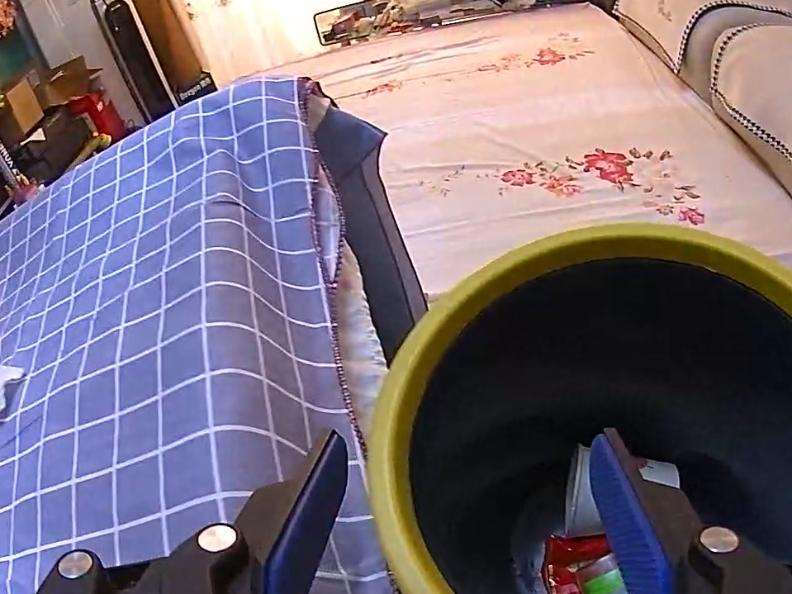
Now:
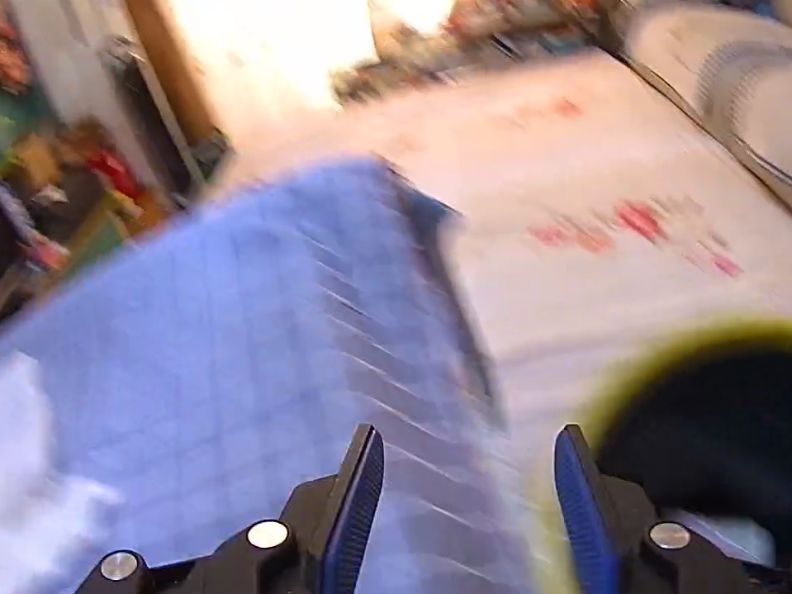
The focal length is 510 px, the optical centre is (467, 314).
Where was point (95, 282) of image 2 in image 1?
[44, 200]
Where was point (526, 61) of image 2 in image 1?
[514, 11]
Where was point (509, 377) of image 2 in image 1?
hidden
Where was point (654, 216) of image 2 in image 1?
[624, 164]
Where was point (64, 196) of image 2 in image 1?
[46, 137]
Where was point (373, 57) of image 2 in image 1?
[359, 1]
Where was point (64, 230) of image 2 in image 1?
[46, 172]
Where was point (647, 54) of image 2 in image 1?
[635, 8]
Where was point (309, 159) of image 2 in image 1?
hidden
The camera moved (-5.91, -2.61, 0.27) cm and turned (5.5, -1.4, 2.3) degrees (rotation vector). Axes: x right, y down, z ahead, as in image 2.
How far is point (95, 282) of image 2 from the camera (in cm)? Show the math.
In image 1: (44, 200)
Lens distortion: too large to triangulate
Estimated depth ≈ 32.8 cm
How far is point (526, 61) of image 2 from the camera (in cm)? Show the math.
In image 1: (514, 11)
Lens distortion: too large to triangulate
Estimated depth ≈ 212.6 cm
